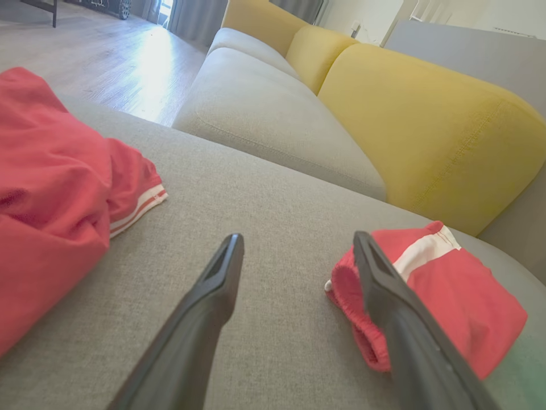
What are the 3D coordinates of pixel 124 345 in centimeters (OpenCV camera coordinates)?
(-8.5, 8.1, 16.1)

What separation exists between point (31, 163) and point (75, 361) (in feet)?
0.367

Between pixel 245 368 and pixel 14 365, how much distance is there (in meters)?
0.119

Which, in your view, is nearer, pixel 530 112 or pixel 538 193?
pixel 530 112

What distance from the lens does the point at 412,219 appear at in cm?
49.6

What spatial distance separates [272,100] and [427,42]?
1046 mm

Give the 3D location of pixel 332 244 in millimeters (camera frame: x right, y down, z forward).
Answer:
(67, 44, 310)

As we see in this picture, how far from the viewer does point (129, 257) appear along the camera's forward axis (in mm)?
205

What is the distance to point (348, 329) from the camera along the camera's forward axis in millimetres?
225

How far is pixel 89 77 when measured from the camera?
4.460 ft

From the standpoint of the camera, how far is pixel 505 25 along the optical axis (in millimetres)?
1220

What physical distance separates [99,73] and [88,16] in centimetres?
133.0

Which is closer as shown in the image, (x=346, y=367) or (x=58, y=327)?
(x=58, y=327)

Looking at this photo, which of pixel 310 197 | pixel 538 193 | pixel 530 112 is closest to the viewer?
pixel 310 197

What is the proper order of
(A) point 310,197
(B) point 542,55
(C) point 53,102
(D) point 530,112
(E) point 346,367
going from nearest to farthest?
(E) point 346,367, (C) point 53,102, (A) point 310,197, (D) point 530,112, (B) point 542,55

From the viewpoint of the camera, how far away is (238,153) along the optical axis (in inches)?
16.97

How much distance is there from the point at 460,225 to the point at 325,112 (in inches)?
25.17

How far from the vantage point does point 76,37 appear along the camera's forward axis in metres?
1.739

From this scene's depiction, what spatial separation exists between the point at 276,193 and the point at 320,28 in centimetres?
223.7

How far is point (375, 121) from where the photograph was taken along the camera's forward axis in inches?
38.45

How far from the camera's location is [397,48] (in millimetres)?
1565

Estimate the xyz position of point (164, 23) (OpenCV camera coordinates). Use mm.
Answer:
(-1193, -2001, 3188)
